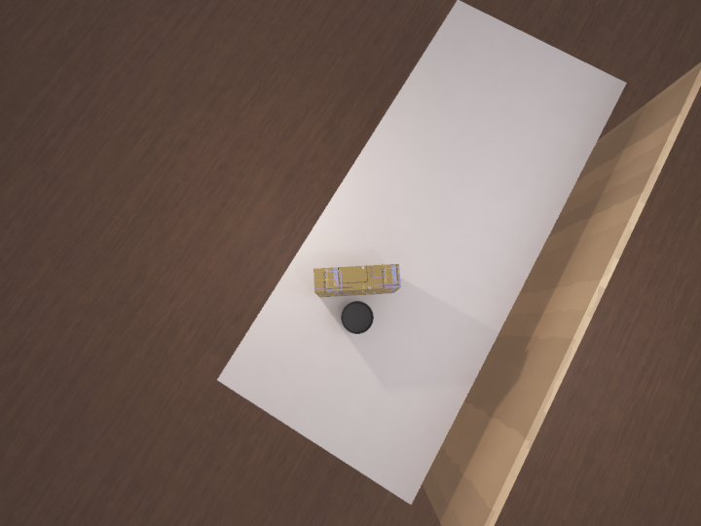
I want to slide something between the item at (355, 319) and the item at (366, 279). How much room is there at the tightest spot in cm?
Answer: 2.0
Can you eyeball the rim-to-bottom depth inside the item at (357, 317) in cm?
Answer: 2.9
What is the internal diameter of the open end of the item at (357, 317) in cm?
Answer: 9.3
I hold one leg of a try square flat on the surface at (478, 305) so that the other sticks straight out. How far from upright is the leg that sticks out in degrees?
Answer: 0
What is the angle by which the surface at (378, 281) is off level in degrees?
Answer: 0
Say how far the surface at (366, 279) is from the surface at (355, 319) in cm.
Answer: 19.4
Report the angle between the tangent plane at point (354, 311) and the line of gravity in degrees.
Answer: 89
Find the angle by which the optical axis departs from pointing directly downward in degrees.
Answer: 10
